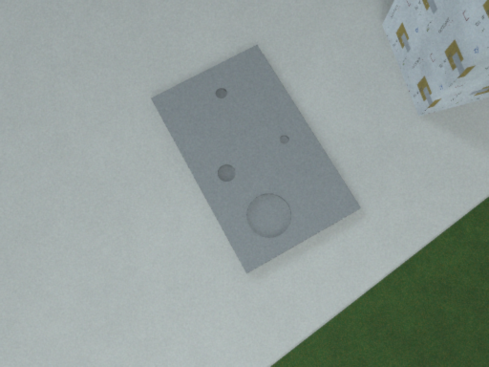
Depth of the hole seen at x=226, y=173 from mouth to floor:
0.5 cm
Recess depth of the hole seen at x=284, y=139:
0.4 cm
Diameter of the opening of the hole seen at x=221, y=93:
1.2 cm
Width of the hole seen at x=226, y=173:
1.7 cm
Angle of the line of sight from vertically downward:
14 degrees
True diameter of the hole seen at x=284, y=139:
0.9 cm
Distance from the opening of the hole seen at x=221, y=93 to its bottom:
0.4 cm
